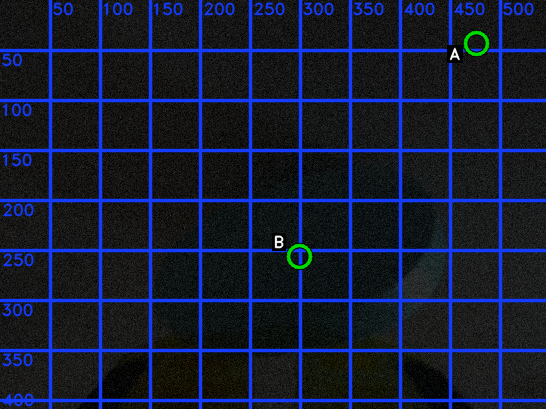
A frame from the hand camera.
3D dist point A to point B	0.060 metres.
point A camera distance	0.072 metres.
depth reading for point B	0.059 metres.
